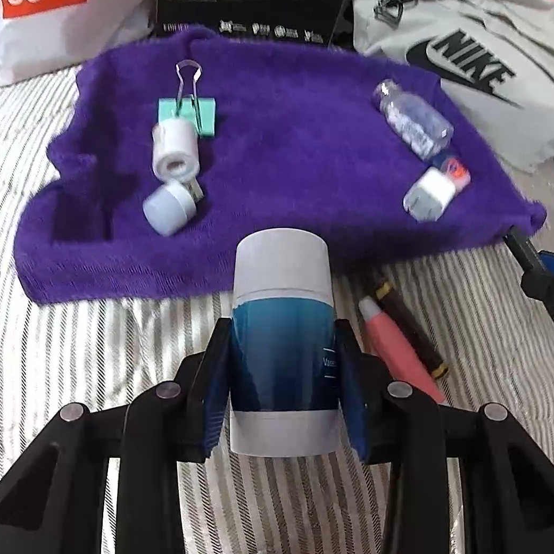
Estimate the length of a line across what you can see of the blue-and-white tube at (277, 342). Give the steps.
Real size ~ 3.3 cm
Endpoints: (231, 343), (335, 342)
Apparent size = sqrt((335 - 231)**2 + (343 - 342)**2) = 104 px
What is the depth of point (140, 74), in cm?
22.6
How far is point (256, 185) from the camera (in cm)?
20.7
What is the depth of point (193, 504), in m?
0.11
